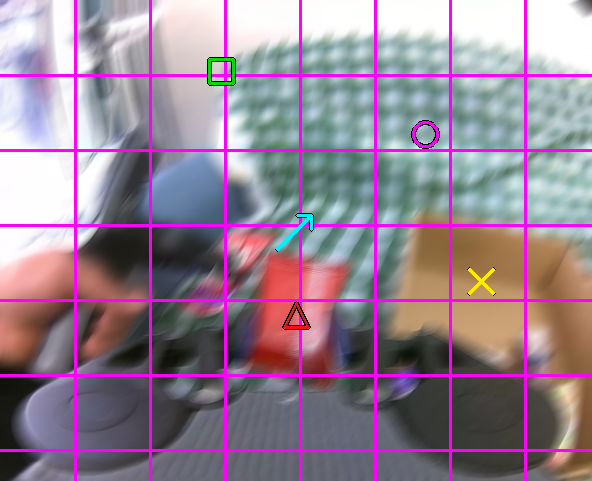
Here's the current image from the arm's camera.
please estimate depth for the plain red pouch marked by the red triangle about 0.141m
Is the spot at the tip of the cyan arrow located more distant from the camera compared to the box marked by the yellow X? yes
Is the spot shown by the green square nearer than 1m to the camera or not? yes
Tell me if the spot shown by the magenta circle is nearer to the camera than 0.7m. yes
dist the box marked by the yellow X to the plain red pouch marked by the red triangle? about 0.369m
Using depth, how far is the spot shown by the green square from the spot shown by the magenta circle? about 0.659m
